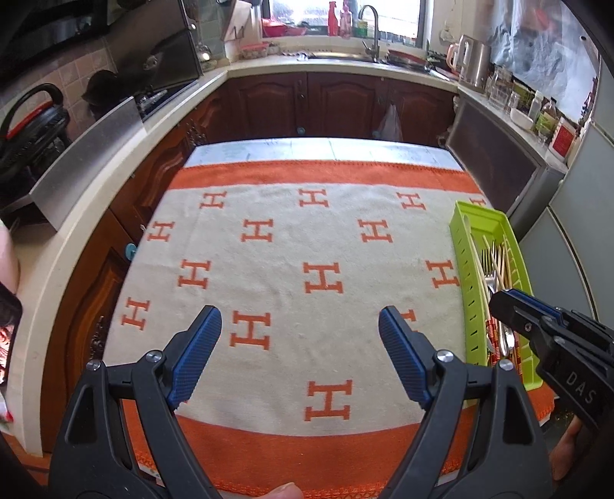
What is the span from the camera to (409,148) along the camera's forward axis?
508 mm

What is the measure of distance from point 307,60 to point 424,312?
111.0cm

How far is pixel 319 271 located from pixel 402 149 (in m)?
0.398

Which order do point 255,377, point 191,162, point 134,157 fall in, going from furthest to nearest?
point 191,162, point 134,157, point 255,377

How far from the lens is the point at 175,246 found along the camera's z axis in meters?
0.331

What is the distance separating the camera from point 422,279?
286mm

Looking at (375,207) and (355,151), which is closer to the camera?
(375,207)

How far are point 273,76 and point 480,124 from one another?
908 millimetres

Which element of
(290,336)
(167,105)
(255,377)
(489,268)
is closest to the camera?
(255,377)

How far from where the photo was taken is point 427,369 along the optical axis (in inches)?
2.57

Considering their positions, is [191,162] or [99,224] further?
[191,162]

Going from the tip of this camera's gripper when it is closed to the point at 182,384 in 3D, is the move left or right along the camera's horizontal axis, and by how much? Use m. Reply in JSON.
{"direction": "left", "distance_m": 0.043}

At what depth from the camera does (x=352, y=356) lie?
23.1 centimetres

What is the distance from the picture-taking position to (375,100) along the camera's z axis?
895 mm

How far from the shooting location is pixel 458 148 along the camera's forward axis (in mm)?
876

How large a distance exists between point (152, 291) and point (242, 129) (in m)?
0.972

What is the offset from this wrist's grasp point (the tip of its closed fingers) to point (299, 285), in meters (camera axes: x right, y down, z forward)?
(-0.001, 0.021, 0.158)

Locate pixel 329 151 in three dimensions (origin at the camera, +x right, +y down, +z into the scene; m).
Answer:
(0.062, -0.196, 0.489)

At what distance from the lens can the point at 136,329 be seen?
245 mm

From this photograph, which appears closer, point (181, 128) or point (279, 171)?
point (279, 171)

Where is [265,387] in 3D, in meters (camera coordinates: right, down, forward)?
(-0.037, 0.154, 0.212)

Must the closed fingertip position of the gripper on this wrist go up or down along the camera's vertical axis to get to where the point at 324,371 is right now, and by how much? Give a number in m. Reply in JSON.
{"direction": "down", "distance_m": 0.104}

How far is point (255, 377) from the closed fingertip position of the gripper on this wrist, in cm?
15.0

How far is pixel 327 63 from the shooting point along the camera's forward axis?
0.777m

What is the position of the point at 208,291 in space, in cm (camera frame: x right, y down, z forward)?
(-11.9, 6.6, 28.4)

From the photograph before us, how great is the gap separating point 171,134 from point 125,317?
1.586 ft

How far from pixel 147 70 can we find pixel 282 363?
83.7 cm
